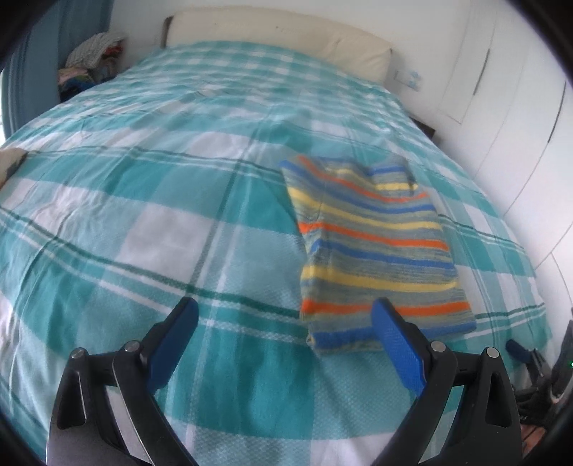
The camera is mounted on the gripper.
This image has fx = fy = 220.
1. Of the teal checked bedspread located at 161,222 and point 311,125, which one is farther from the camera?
Point 311,125.
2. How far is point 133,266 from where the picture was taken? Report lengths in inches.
5.8 in.
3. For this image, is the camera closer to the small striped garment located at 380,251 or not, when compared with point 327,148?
Yes.
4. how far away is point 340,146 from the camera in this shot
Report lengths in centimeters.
35.8 cm.
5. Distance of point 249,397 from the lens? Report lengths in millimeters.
109 mm.
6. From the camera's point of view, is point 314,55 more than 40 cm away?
Yes.
